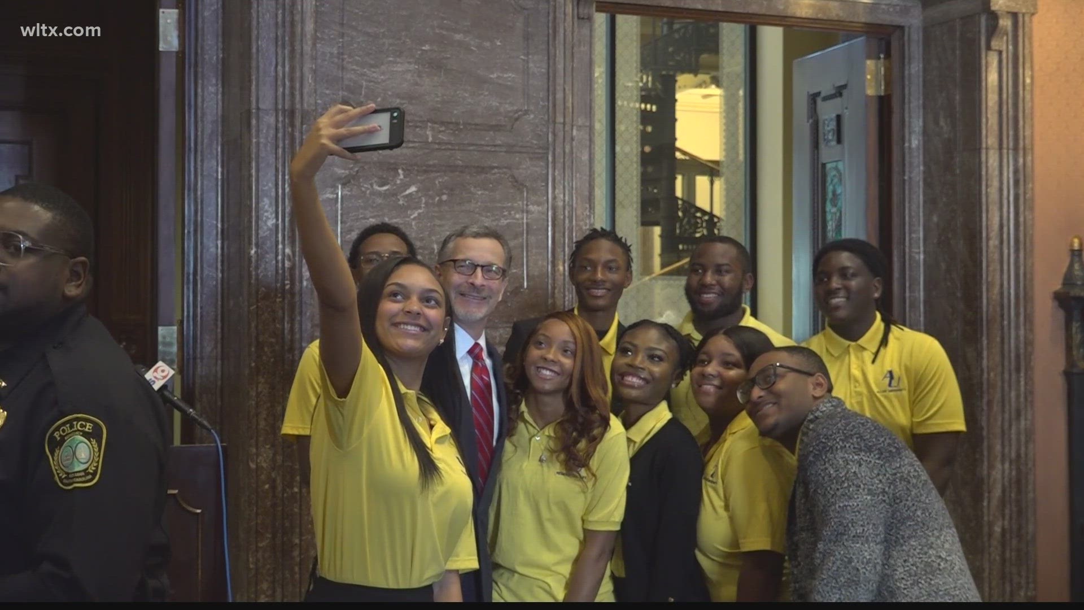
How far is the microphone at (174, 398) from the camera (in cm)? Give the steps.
Edges: (155, 363), (211, 433)
Real span across the line of sight ≈ 24.0 cm
Span in pixels = √((211 − 155)² + (433 − 363)²) = 90 px
Focal length ≈ 1230 px
Depth = focal length × real span ÷ span in pixels = 1230 × 24.0 ÷ 90 = 328.0 cm
